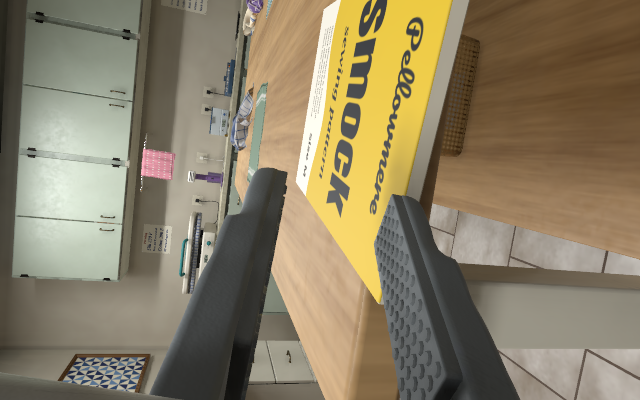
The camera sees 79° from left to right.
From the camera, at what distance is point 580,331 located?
293 millimetres

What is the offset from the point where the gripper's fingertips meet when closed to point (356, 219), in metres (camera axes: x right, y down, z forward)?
(0.014, 0.013, 0.055)

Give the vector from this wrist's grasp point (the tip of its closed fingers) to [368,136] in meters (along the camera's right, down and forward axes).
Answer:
(0.020, -0.029, 0.051)

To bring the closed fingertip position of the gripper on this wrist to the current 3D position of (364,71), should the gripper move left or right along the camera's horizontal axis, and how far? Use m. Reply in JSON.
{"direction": "right", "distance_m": 0.020}

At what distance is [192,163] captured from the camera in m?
3.26

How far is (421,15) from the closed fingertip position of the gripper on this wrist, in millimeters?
80

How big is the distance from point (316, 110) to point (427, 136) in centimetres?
17.4

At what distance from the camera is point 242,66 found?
2688 millimetres

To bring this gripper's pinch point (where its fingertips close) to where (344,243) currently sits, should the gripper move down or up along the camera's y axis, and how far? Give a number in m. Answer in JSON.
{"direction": "down", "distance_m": 0.027}

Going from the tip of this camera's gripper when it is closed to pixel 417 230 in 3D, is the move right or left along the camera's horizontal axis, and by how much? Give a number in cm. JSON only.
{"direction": "right", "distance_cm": 2.4}

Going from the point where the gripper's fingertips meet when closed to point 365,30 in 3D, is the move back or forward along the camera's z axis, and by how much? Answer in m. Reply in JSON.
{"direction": "forward", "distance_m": 0.071}

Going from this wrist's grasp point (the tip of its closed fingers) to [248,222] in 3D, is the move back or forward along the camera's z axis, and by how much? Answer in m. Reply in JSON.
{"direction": "back", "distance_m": 0.050}

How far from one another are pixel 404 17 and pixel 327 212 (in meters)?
0.12

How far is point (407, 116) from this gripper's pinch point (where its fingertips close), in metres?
0.04

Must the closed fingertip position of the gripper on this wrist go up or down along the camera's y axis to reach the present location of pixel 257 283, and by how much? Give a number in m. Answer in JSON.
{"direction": "down", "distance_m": 0.020}

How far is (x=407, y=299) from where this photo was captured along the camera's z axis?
0.320 ft

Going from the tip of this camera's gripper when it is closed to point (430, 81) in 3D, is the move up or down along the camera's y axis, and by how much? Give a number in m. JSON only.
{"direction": "up", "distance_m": 0.041}

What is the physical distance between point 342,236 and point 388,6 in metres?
0.12

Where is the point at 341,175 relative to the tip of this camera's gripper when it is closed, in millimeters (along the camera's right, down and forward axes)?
(8, -12, 86)

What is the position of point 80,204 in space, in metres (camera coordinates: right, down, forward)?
(-1.721, 0.032, 2.805)
